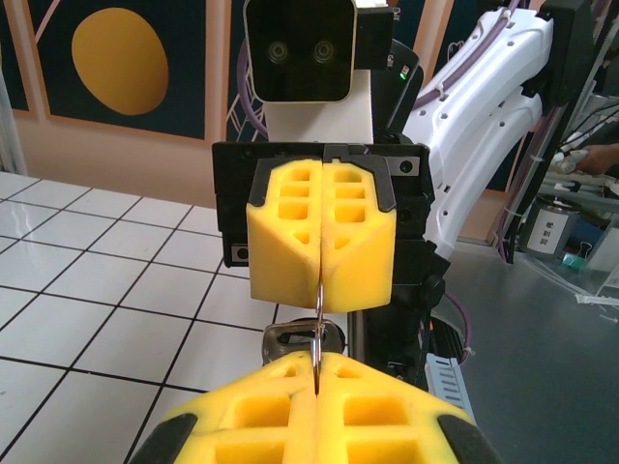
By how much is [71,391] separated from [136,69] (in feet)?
1.83

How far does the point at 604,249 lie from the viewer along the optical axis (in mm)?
656

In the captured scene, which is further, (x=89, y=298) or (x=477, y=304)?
(x=477, y=304)

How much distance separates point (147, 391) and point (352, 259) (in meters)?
0.37

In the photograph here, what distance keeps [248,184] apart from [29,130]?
815mm

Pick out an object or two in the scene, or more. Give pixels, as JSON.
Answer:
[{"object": "keyring", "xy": [318, 330]}]

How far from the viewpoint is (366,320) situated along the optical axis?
497mm

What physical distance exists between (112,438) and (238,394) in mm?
355

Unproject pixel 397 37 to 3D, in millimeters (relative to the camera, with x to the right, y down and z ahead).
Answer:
(146, -323, 623)

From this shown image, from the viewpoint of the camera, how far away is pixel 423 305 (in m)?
0.43

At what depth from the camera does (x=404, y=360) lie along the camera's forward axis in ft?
1.51

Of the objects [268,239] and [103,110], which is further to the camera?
[103,110]

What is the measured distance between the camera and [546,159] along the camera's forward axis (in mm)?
654

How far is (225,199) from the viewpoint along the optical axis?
177mm

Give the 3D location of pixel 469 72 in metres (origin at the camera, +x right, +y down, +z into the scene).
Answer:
(0.144, -0.144, 0.338)

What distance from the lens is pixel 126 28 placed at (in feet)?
2.15

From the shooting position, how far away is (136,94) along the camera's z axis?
2.329 feet

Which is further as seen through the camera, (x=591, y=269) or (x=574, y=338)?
(x=591, y=269)
